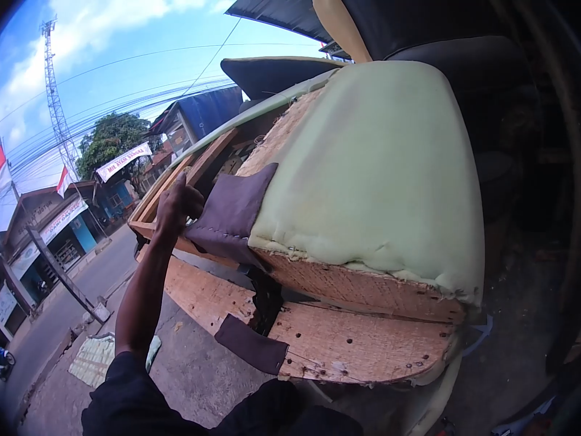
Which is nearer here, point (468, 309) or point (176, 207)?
point (468, 309)

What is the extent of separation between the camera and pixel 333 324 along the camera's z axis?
0.281m

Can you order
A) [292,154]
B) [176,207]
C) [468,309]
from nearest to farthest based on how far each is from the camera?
1. [468,309]
2. [292,154]
3. [176,207]

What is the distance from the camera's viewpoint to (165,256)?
0.361m

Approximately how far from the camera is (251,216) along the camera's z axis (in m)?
0.256

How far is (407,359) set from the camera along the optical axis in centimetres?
19.5

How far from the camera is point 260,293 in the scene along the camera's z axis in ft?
1.097

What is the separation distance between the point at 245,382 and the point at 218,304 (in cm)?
61.3

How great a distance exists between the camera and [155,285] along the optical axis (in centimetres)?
34.0

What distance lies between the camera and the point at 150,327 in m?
0.313

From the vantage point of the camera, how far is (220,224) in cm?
30.0

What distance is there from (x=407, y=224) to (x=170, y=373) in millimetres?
1341

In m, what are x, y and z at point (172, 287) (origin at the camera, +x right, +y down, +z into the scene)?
(-0.364, 0.212, 0.594)

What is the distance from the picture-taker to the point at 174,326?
4.029ft

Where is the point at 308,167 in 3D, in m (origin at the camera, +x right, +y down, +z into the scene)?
(0.021, -0.060, 0.259)

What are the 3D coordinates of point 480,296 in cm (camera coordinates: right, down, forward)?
(16.8, 6.8, 13.3)

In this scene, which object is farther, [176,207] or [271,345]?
[176,207]

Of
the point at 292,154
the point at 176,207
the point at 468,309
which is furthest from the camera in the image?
the point at 176,207

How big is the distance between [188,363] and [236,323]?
924 mm

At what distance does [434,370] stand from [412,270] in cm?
14.2

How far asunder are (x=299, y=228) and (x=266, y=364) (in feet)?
0.760

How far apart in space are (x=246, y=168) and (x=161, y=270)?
0.249 m
